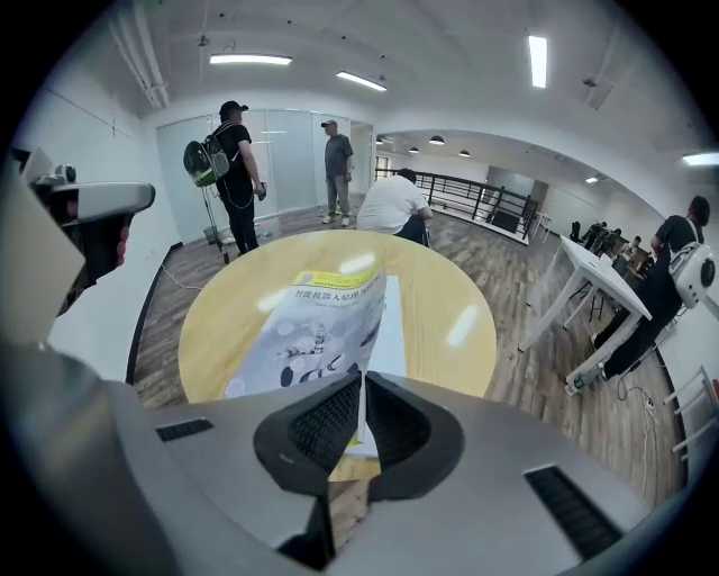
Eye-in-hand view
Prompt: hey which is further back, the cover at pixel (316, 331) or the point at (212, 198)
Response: Probably the point at (212, 198).

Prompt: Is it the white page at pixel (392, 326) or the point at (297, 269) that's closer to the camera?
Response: The nearer one is the white page at pixel (392, 326).

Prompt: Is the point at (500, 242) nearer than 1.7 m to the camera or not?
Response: no

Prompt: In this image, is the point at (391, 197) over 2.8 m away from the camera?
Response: no

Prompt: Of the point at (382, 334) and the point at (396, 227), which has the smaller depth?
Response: The point at (382, 334) is nearer.

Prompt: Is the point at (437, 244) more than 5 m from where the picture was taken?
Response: no

